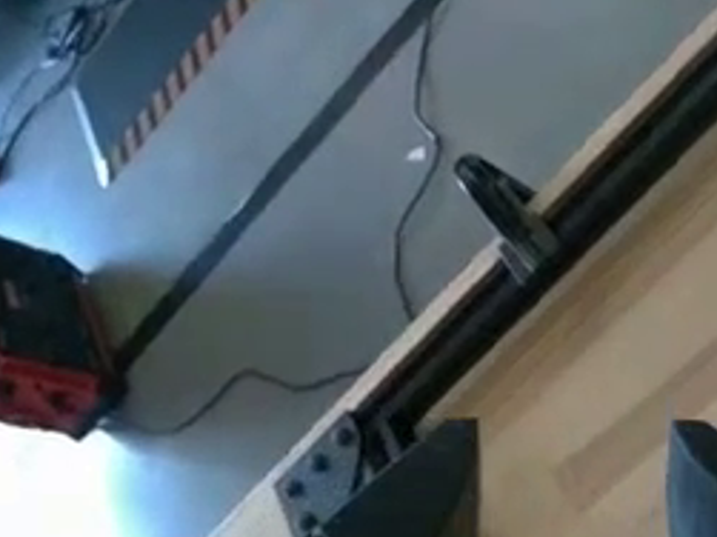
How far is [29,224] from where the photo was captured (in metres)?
2.866

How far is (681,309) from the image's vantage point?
1.238 feet

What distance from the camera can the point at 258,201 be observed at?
83.59 inches

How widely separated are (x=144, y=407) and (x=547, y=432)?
74.65 inches

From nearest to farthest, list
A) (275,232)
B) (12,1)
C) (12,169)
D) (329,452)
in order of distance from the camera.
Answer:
(329,452)
(275,232)
(12,169)
(12,1)

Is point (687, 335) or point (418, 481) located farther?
point (687, 335)

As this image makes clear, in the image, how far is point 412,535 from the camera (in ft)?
0.241

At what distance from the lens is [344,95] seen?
2.022 metres

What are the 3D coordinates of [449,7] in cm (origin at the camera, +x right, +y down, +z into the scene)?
(18.9, -52.6, 187.4)

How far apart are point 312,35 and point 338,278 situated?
0.634m

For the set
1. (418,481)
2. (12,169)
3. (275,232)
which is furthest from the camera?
(12,169)

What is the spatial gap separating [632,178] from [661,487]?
13.7cm

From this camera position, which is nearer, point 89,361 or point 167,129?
point 89,361

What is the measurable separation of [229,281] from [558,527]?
5.788ft

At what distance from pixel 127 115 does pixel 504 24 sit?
1272 mm

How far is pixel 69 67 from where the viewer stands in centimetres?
299.6

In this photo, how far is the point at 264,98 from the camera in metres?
2.232

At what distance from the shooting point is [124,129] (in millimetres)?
2638

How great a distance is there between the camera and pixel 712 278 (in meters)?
0.372

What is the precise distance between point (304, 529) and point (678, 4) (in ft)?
4.222

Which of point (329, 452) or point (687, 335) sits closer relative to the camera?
point (687, 335)

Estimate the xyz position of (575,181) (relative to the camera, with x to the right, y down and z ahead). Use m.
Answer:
(0.100, -0.040, 0.416)

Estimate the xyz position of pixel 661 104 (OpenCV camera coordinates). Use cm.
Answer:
(13.3, -7.2, 39.4)
